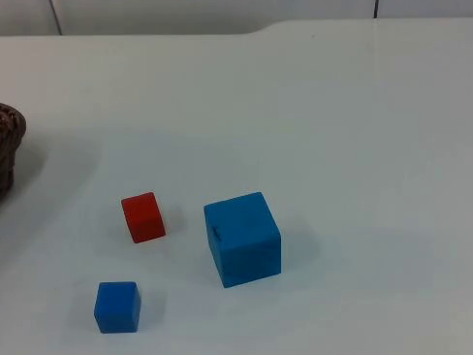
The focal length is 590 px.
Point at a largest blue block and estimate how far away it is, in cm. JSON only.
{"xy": [242, 240], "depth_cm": 44.0}
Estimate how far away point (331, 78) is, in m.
0.65
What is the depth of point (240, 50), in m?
0.69
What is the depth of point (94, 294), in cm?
47.8
